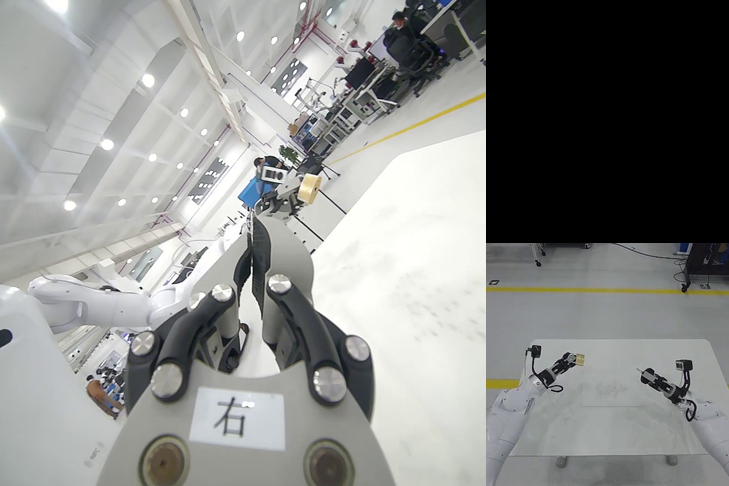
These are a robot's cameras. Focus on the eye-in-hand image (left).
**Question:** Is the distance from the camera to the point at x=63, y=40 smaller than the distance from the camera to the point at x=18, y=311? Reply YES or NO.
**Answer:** NO

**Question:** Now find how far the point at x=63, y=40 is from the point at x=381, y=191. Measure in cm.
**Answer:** 356

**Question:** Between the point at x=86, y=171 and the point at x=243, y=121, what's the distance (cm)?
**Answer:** 461

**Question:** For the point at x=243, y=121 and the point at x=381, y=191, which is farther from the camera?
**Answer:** point at x=243, y=121

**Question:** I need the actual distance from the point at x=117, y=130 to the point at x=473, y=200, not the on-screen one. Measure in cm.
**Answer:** 456

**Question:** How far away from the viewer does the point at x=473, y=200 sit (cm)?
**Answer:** 28

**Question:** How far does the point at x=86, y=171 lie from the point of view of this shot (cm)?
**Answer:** 369

